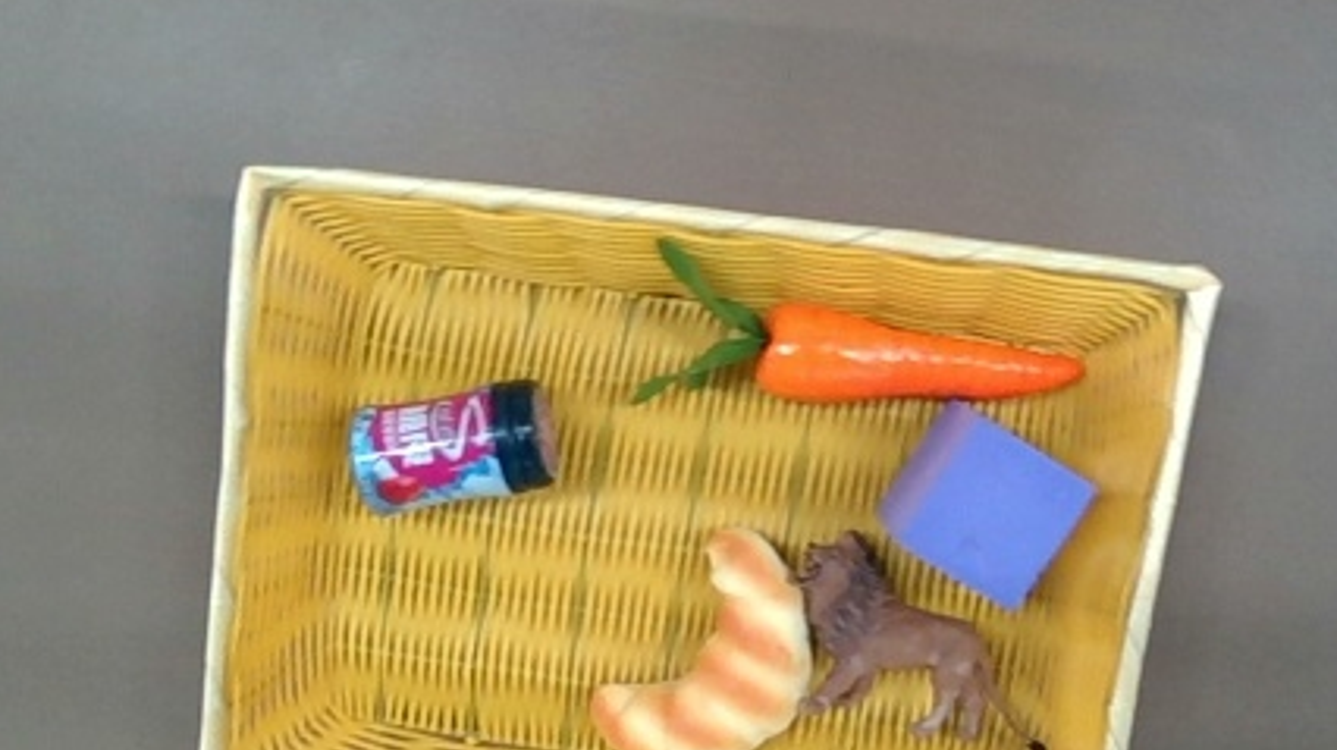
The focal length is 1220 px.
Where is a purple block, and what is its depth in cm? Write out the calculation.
Position in the image: (977, 506)
Edges: (912, 460), (1057, 553)
Apparent span = √((1057 − 912)² + (553 − 460)²) = 172 px
Physical span ≈ 7.1 cm
Depth = focal length × physical span ÷ apparent span = 1220 × 7.1 ÷ 172 = 50.4 cm
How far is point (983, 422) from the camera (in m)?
0.49
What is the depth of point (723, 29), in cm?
53.3
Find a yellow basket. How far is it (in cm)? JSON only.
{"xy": [406, 663], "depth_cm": 56.6}
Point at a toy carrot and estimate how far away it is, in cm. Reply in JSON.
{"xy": [817, 353], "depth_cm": 51.1}
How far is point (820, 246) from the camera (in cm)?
48.0
